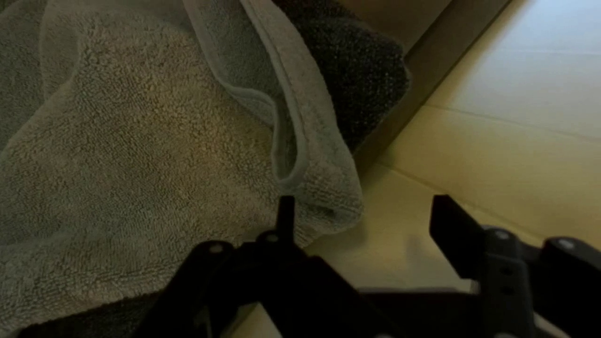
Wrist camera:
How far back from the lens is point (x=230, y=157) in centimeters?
About 20.7 centimetres.
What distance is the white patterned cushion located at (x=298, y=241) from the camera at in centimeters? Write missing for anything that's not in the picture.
missing
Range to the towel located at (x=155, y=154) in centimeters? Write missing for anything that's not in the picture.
About 20.9 centimetres.
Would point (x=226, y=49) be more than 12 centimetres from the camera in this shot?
Yes.
